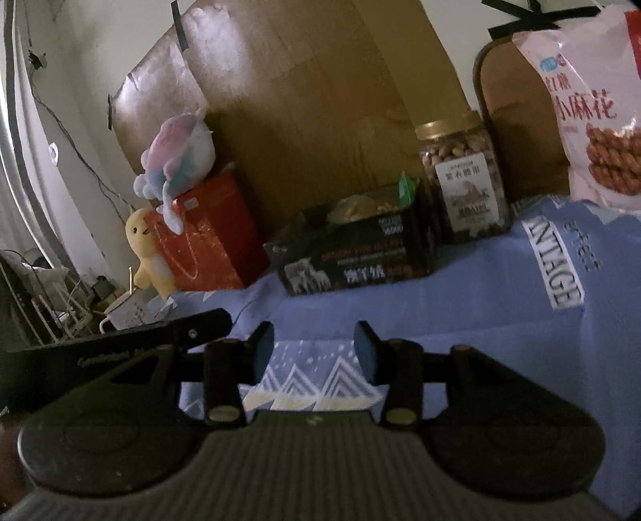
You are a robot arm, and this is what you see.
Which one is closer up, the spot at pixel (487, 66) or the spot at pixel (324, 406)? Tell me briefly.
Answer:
The spot at pixel (324, 406) is nearer the lens.
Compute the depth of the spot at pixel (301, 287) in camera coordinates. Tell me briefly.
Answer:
The depth is 35.4 cm.
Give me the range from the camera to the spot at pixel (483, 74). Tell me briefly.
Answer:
It's 26.3 cm away.
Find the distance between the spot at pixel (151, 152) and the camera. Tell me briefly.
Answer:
It's 39.7 cm away.
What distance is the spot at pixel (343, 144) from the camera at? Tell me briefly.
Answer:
40.9 cm, roughly.
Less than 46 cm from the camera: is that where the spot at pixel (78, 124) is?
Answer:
no
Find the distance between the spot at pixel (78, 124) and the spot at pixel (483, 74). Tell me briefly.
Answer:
Best guess: 92.4 cm.
